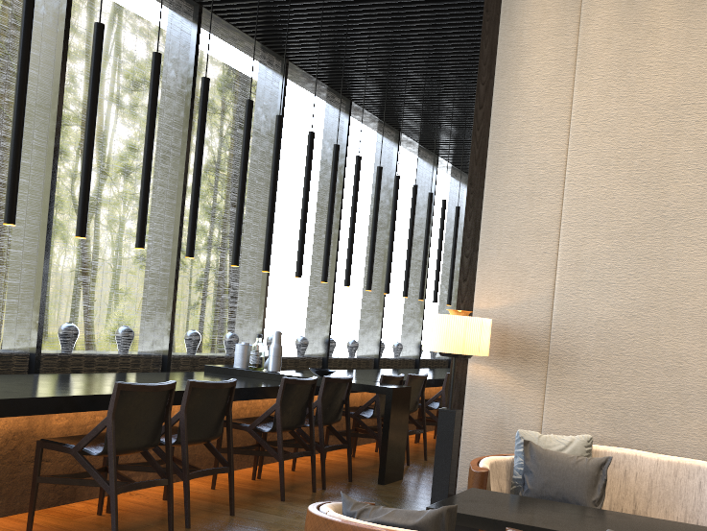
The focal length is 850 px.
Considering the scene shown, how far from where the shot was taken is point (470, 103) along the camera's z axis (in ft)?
33.1

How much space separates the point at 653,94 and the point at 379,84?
545cm

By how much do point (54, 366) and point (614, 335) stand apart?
425cm

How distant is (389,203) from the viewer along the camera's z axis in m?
11.9

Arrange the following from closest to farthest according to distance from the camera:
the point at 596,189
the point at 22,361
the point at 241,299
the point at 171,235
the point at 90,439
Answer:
the point at 90,439, the point at 596,189, the point at 22,361, the point at 171,235, the point at 241,299

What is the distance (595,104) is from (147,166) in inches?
111

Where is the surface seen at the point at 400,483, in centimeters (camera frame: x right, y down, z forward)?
(37, 172, 661)

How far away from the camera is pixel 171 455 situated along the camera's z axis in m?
4.63

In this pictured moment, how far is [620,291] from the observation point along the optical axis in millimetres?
4631

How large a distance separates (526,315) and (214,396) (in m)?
1.87

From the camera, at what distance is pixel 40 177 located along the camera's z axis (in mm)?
6505

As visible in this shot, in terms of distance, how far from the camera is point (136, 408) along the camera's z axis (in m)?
4.41

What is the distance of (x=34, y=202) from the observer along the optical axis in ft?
21.0

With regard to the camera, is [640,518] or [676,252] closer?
[640,518]

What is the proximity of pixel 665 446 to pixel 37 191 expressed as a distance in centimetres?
476

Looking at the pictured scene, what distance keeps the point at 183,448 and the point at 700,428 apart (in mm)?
2830

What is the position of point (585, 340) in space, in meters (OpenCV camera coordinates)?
(1.30, 0.42, 4.69)

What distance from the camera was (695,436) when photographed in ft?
14.3

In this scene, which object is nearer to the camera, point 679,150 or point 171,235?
point 679,150

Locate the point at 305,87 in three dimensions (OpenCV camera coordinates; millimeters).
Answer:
(-526, -1970, 9742)

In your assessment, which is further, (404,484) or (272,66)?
(272,66)

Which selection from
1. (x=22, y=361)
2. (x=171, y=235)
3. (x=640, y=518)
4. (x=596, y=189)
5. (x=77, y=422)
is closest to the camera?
(x=640, y=518)

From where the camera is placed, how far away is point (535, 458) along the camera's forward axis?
4.23 meters
